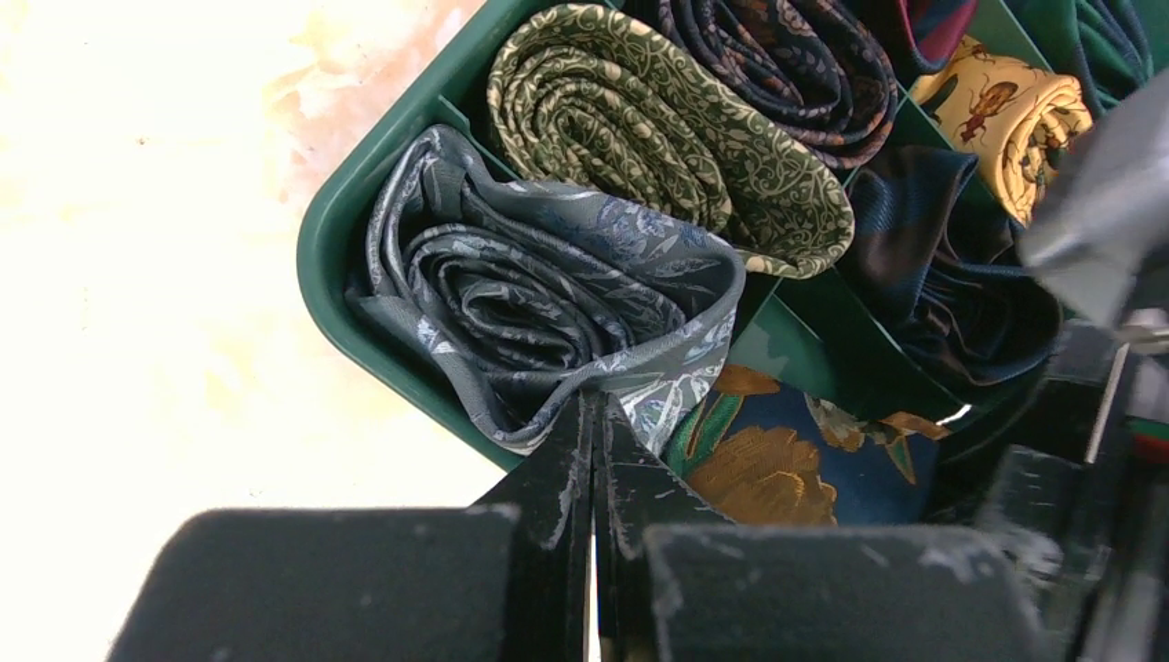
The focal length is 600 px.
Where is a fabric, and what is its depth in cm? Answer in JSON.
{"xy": [619, 120], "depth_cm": 19.3}
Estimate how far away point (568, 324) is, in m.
0.163
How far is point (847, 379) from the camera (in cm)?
26.1
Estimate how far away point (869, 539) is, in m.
0.033
